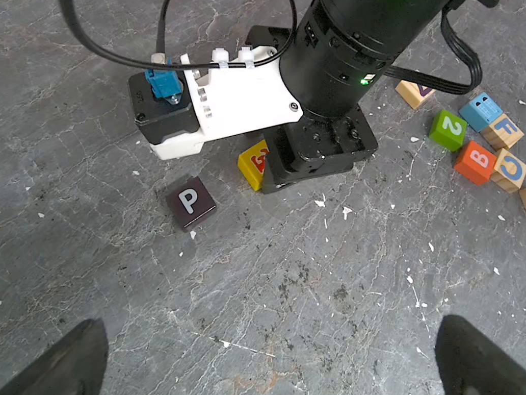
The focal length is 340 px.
As seen in the photo, from the green block @ (447, 132) the gripper is off to the left.
To get the green block @ (447, 132) to the position of the blue block @ (481, 109), move it in camera terms 4.5 cm to the right, 2.4 cm up and 1.7 cm forward.
